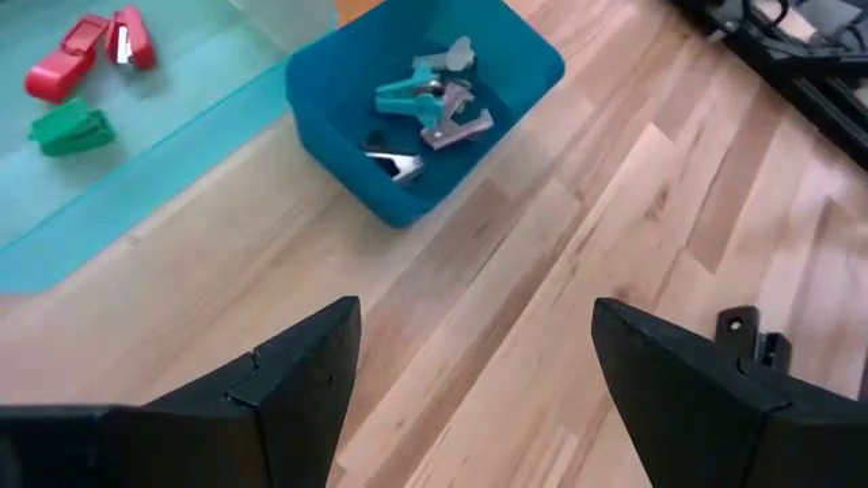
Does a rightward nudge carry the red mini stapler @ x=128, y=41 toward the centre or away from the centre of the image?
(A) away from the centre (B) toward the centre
(B) toward the centre
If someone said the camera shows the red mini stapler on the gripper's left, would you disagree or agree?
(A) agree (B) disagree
(A) agree
